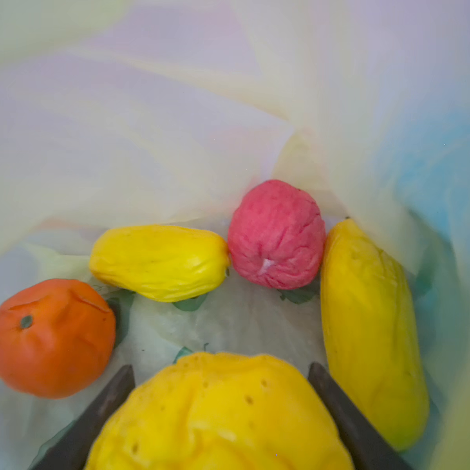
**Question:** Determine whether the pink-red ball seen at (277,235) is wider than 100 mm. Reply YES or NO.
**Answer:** NO.

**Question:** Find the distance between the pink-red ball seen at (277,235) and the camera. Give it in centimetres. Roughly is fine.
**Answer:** 16 cm.

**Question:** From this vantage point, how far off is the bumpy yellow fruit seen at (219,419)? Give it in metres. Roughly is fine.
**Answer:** 0.06 m.

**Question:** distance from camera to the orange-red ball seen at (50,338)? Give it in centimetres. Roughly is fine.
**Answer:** 16 cm.

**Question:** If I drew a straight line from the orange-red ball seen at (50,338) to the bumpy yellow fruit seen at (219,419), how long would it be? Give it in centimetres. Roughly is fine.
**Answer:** 14 cm.

